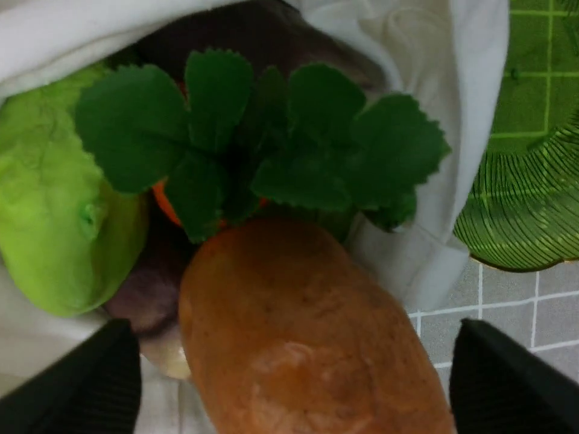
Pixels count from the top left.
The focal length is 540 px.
Can the camera see the potato right now? (yes/no)
Yes
I'd like the distance from the camera to the surface at (487, 299). Give it in centimetres. Roughly is fine. Digits only.
38
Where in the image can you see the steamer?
Steamer not visible
